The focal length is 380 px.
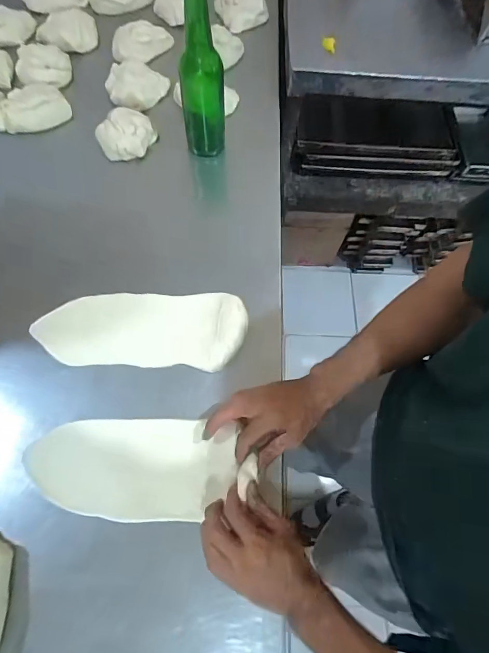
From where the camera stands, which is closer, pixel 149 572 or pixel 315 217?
pixel 149 572

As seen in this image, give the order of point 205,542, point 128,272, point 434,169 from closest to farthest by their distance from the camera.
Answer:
point 205,542 < point 128,272 < point 434,169

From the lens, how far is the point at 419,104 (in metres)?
0.81

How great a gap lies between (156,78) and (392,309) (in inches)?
25.46

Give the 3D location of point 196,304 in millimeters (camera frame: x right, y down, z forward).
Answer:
(-76, -34, 592)

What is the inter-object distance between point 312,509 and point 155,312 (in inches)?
37.28

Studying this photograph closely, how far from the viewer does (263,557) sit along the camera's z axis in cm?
41.8

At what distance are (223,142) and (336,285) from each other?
94.1cm

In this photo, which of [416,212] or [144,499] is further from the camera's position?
[416,212]

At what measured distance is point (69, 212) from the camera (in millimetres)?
678

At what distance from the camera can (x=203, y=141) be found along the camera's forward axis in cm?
69.2

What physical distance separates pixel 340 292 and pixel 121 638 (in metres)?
1.31

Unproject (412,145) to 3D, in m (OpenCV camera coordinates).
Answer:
(0.419, -0.450, 0.933)

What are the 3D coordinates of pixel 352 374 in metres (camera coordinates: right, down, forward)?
(0.141, 0.062, 0.488)

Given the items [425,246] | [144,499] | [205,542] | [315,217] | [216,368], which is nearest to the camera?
[205,542]

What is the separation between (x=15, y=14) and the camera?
2.473ft

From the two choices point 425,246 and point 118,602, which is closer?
point 118,602

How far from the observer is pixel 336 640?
36.8 centimetres

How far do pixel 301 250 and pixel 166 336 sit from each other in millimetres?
983

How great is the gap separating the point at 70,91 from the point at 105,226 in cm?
28.8

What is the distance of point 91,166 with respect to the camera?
68.4 centimetres

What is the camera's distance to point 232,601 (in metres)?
0.46

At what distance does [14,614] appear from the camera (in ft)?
1.39
